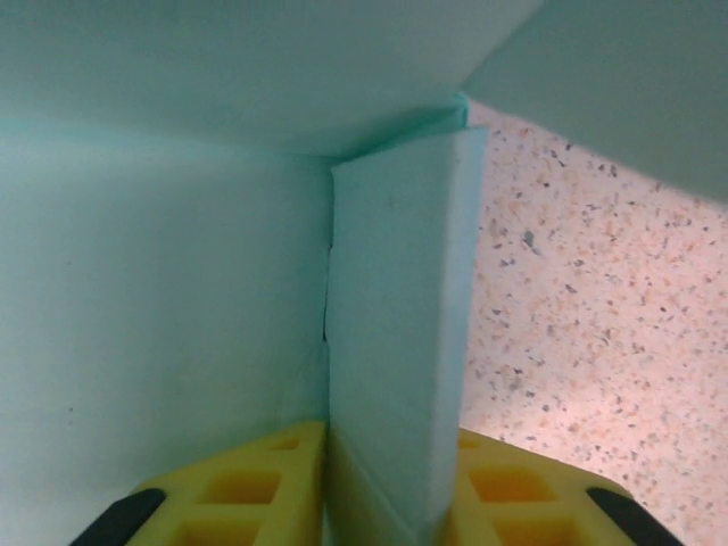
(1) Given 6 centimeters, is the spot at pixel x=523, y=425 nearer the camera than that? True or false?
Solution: False.
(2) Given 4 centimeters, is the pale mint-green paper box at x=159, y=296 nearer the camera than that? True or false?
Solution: False.
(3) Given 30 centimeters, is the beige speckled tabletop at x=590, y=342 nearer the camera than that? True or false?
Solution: True.
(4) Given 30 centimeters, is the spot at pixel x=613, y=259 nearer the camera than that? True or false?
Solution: True.
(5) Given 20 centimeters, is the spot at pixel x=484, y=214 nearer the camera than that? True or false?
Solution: True.
